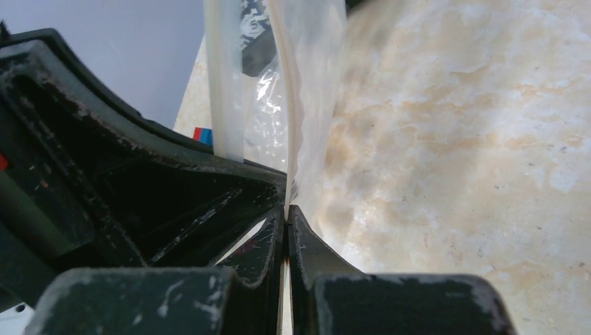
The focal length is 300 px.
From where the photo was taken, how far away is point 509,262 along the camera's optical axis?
207 millimetres

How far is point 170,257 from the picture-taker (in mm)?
123

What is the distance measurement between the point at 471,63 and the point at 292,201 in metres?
0.196

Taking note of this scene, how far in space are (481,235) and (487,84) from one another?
11.6 centimetres

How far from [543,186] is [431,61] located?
0.436 feet

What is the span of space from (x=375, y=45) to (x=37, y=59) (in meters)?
0.291

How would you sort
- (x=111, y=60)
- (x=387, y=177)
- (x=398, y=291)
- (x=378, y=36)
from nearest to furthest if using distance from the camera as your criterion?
(x=398, y=291)
(x=387, y=177)
(x=378, y=36)
(x=111, y=60)

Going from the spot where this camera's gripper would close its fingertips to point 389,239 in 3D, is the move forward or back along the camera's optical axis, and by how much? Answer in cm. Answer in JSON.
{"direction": "forward", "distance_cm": 11.5}

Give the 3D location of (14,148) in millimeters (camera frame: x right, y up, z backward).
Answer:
(-65, 5, -69)

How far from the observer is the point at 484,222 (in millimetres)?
220

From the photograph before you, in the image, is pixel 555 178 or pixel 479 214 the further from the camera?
pixel 479 214

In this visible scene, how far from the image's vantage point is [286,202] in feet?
0.499

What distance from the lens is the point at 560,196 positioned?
0.195 meters

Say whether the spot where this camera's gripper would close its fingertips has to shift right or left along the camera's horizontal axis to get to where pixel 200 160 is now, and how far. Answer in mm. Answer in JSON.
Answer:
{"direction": "left", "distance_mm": 33}

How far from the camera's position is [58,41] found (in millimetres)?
94

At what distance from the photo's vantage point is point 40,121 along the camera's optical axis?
7.4 centimetres

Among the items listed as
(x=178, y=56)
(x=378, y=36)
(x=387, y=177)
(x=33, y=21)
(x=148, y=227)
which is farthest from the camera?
(x=178, y=56)

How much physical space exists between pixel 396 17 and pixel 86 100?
29.3 centimetres

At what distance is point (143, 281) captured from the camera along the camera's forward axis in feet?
0.107

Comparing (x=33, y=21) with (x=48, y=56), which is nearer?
(x=48, y=56)

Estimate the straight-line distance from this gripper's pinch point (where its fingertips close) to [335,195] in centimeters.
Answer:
16.4

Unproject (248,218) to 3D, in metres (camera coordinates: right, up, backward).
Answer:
(-0.023, -0.024, -0.147)

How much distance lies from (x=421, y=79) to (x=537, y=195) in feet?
0.423

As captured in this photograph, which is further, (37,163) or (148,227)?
(148,227)

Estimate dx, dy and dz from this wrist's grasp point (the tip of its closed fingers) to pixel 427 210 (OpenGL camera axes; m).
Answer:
(0.113, -0.013, -0.099)

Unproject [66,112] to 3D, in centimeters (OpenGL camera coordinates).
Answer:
(-6.0, 1.5, -7.8)

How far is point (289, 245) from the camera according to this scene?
0.311ft
